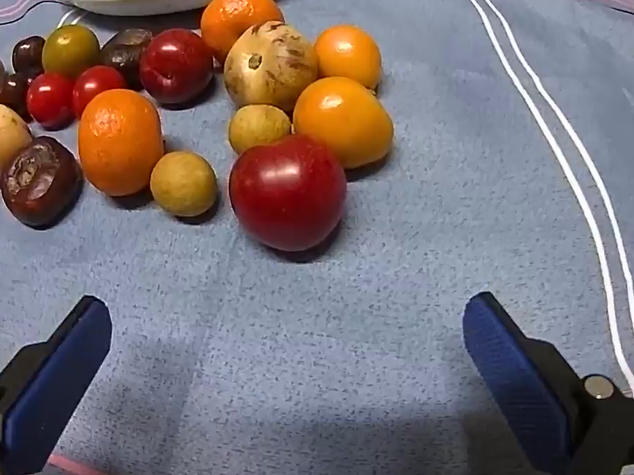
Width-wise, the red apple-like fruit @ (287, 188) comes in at 4.0 centimeters.
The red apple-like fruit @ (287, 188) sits 13.7 centimeters from the camera.
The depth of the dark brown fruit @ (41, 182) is 16.9 centimeters.
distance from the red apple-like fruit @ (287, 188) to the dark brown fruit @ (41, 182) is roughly 11.5 centimeters
